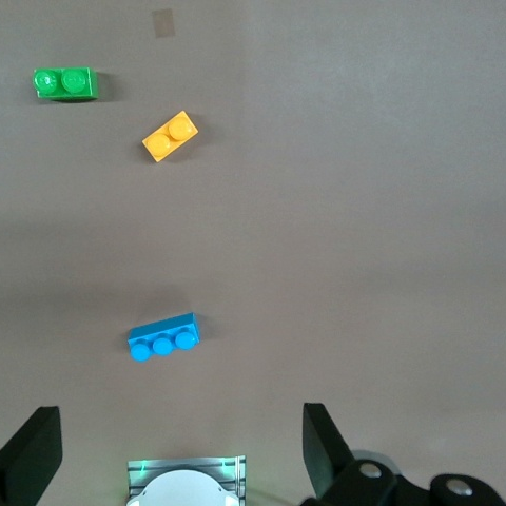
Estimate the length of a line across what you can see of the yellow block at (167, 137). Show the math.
Physical size ≈ 5.9 cm
Edge pixels: (150, 151), (190, 121)
Apparent size = √((190 − 150)² + (151 − 121)²) = 50 px
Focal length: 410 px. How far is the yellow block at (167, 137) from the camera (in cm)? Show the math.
Distance from the camera = focal length × physical size / apparent size = 410 × 5.9 / 50 = 48.4 cm
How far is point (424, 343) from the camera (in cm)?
63.2
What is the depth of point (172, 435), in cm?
65.9
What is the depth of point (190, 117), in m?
0.519
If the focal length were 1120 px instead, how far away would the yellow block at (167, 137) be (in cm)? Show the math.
Distance from the camera = focal length × physical size / apparent size = 1120 × 5.9 / 50 = 132.2 cm
